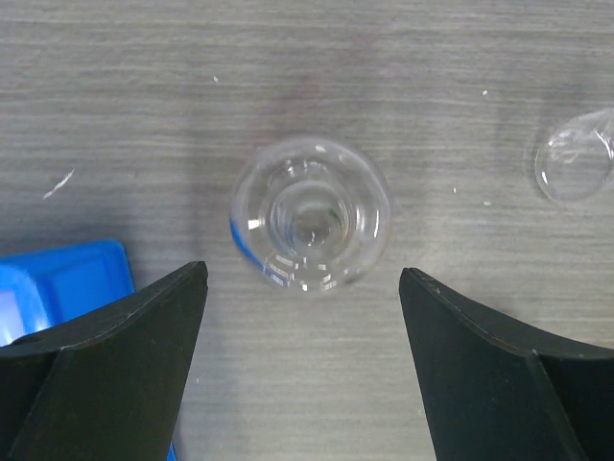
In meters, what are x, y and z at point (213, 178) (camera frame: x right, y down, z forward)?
(-0.056, -0.030, 0.221)

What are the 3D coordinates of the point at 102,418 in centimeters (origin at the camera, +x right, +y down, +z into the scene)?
(-4.2, 3.8, 7.5)

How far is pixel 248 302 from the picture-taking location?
0.763 ft

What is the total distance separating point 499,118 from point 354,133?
0.085 meters

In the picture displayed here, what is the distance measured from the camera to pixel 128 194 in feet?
0.727

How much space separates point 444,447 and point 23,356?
0.100m

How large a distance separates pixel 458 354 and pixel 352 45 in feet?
0.588

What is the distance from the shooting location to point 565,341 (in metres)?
0.076

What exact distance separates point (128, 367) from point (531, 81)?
24.3cm

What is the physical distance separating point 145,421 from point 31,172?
0.193 m

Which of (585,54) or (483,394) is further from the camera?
(585,54)

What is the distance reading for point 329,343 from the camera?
237 mm

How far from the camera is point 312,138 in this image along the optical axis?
0.218 m

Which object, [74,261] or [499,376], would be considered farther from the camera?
[74,261]

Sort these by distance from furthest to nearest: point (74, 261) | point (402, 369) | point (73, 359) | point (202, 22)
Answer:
point (402, 369)
point (202, 22)
point (74, 261)
point (73, 359)

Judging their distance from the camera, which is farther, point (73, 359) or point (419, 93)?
point (419, 93)

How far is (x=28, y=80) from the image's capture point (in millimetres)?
211

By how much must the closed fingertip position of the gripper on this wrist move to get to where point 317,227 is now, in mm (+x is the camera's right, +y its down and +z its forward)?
(7, -19, 14)

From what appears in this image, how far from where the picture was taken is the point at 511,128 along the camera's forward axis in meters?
0.218

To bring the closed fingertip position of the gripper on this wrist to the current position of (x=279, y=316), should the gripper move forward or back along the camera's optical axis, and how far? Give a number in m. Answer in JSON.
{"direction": "forward", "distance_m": 0.085}

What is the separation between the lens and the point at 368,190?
219 mm

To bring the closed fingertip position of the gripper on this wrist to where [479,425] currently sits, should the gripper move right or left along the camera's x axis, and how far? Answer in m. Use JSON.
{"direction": "right", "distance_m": 0.040}

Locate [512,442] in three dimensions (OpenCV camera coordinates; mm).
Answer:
(39, 41, 72)

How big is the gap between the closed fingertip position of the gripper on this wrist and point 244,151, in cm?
10.0

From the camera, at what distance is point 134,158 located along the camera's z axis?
21.9 centimetres

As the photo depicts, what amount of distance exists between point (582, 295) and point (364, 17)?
0.214 metres

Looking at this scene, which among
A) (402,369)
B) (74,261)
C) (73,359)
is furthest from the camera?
(402,369)
